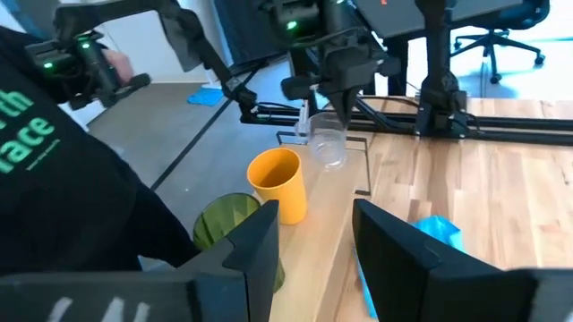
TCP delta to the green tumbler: 10 centimetres left, 14 centimetres down, 24 centimetres forward
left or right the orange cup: left
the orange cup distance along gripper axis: 36 centimetres
